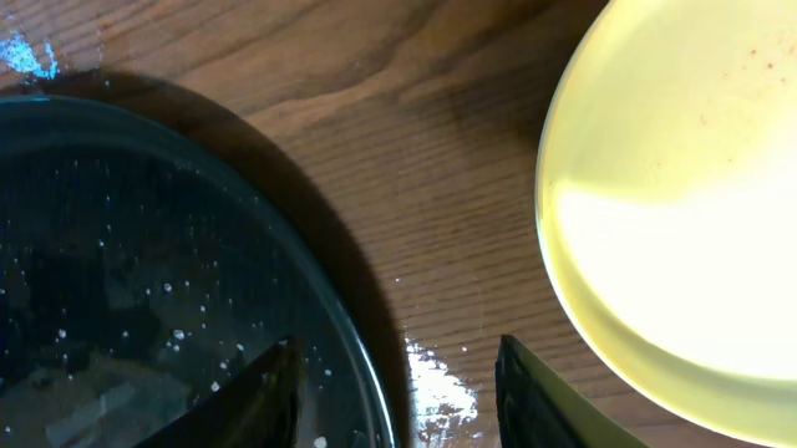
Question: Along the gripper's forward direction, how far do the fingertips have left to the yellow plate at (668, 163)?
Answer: Estimated 7.4 centimeters.

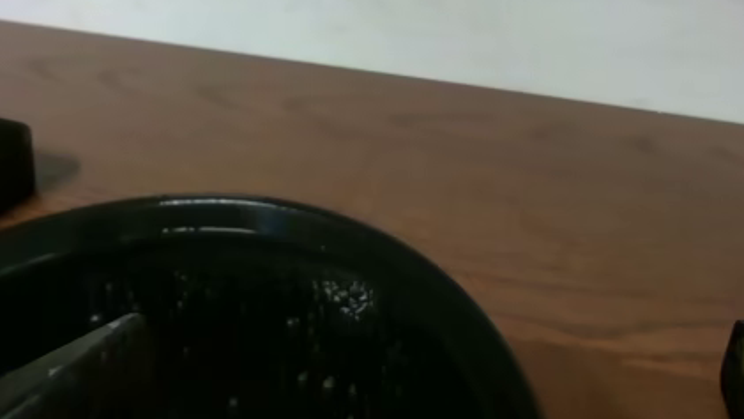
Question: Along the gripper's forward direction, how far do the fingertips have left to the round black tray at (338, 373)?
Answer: Estimated 14.1 centimeters.

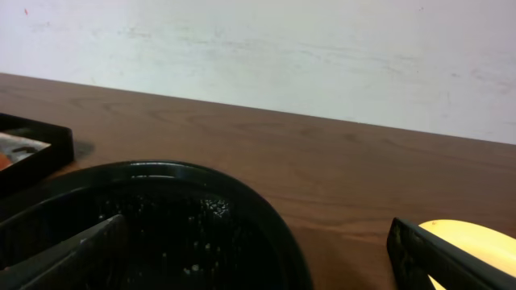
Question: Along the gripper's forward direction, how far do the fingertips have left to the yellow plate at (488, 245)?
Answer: Estimated 14.5 centimeters.

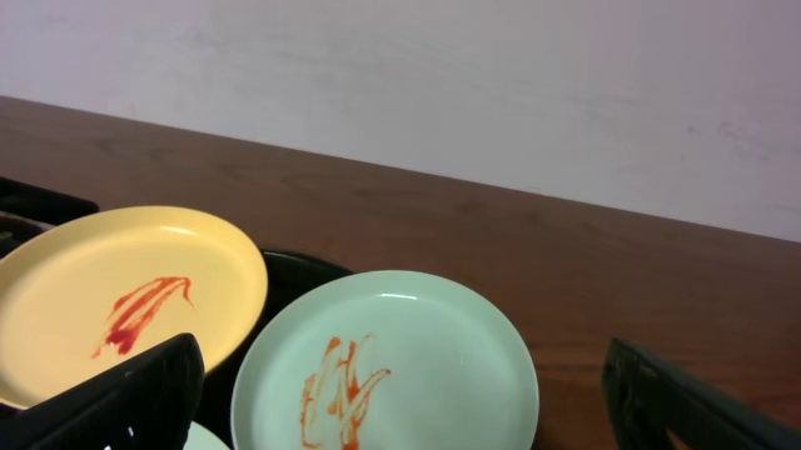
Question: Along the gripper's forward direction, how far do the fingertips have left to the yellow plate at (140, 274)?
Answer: Estimated 20.3 centimeters.

